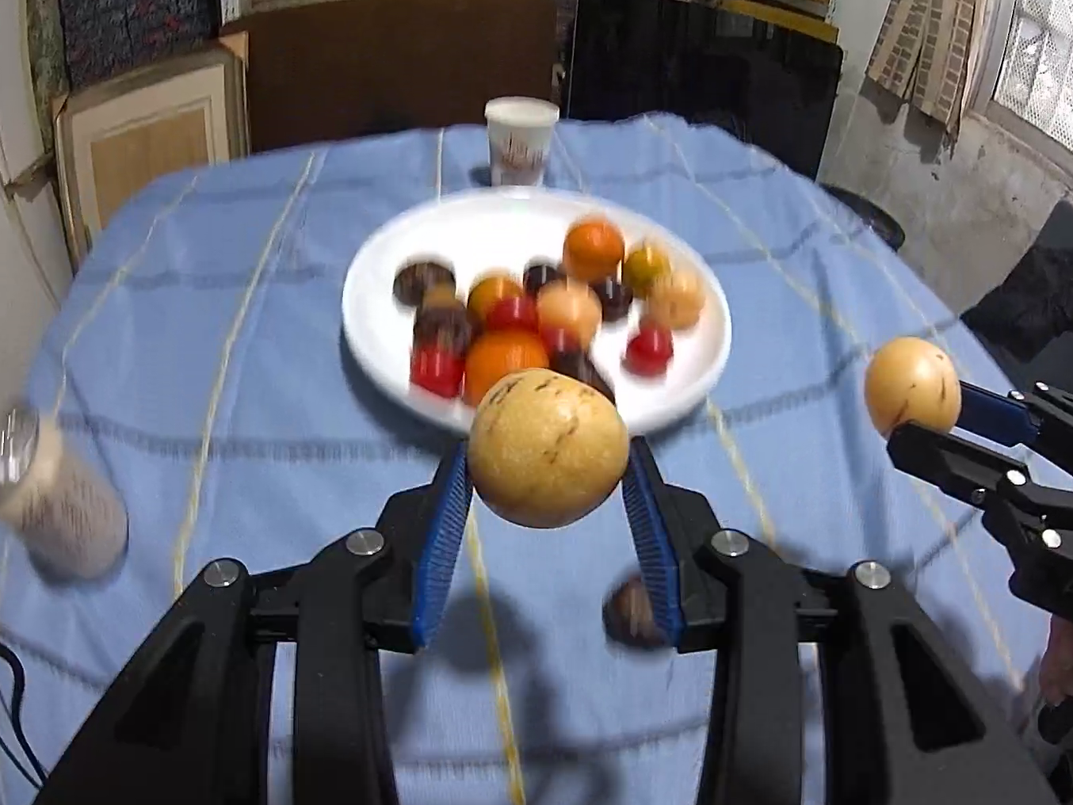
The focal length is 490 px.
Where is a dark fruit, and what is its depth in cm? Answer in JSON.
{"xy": [628, 612], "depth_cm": 18.3}
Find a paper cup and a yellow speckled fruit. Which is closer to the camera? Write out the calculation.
Paper cup: pixel (521, 152), depth ~ 44.6 cm
Yellow speckled fruit: pixel (549, 448), depth ~ 9.7 cm
Comparison: 9.7 < 44.6
Closer: yellow speckled fruit
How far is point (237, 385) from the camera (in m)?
0.266
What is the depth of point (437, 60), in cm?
110.2
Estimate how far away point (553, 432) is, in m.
0.098
